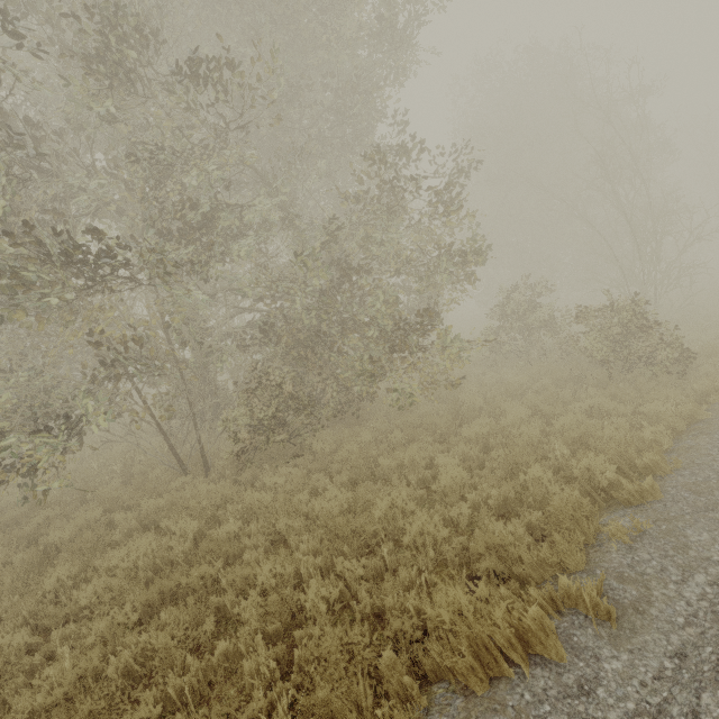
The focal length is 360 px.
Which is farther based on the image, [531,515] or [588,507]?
[531,515]

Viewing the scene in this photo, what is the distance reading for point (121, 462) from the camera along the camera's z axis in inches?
386

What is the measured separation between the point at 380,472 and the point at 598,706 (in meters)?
5.04

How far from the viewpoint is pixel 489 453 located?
732 cm

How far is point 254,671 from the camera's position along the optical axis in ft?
12.2

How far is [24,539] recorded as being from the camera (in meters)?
7.25

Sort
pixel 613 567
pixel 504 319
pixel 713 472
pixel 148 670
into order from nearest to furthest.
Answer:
pixel 613 567, pixel 148 670, pixel 713 472, pixel 504 319

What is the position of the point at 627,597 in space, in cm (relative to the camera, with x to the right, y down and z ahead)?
(253, 224, 340)

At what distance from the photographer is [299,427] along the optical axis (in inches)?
384

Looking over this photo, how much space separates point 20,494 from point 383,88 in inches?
577

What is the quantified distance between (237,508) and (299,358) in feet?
13.1

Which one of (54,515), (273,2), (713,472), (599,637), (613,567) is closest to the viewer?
(599,637)

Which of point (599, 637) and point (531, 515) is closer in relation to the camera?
point (599, 637)

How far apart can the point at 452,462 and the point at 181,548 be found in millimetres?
4931

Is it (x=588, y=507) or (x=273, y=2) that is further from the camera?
(x=273, y=2)

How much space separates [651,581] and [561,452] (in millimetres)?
3304

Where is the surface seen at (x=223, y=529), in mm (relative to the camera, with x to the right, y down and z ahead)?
(-2253, 2809, 5934)

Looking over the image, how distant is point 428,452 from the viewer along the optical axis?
7516 mm

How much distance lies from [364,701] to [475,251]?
9218 millimetres

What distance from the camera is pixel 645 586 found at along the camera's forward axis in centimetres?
346

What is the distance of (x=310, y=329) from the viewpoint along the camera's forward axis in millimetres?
10383

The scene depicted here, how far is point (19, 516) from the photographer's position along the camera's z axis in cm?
801
